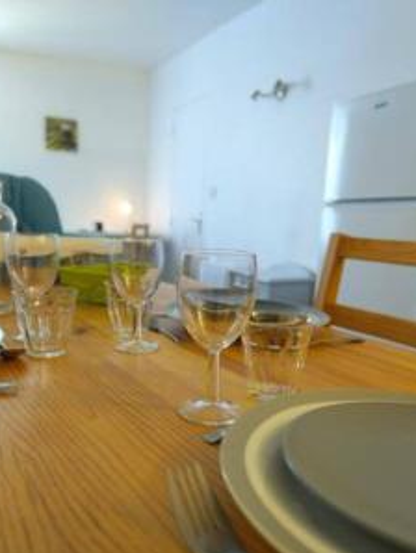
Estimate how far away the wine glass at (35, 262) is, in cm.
85.0
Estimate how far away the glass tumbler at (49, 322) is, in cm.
72.6
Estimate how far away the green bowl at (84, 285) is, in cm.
111.8
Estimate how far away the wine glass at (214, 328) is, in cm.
51.9
